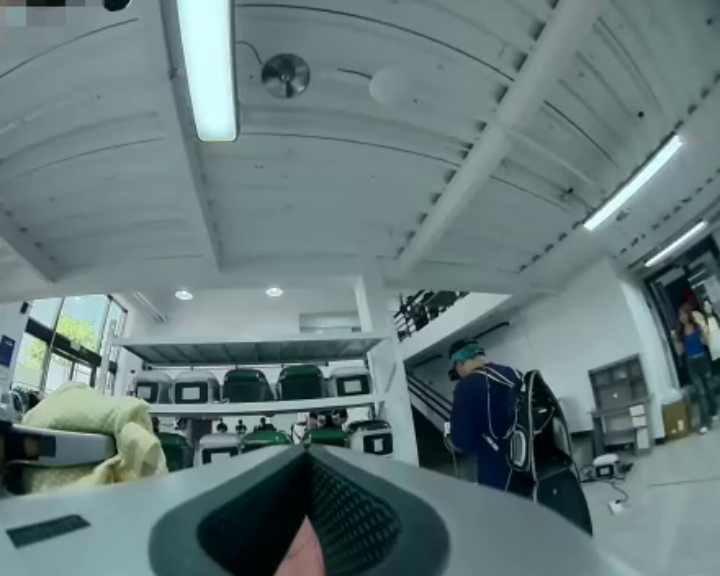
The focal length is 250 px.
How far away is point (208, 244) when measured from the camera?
177.4cm

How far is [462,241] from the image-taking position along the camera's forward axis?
108.10 inches

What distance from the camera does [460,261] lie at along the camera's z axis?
3.080 m

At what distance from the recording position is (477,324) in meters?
4.781

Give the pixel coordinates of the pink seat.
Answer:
(295, 557)

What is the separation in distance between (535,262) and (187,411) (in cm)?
422.3

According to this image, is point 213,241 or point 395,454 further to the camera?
point 213,241

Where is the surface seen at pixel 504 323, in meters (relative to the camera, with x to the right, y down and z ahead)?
(2.918, 0.622, 4.724)

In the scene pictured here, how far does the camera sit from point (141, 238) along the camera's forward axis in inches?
67.05

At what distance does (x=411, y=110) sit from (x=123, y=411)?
187.6cm

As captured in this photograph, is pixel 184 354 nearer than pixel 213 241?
Yes

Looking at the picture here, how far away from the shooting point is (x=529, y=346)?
429.5 cm

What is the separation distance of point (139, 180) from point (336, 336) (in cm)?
180.0

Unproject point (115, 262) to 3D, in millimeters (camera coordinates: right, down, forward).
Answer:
(-2445, -369, 1794)

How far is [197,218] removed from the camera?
1.524m

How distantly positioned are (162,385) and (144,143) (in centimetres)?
159.0

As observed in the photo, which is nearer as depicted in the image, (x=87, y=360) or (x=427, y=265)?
(x=427, y=265)

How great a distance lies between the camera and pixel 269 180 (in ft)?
5.499
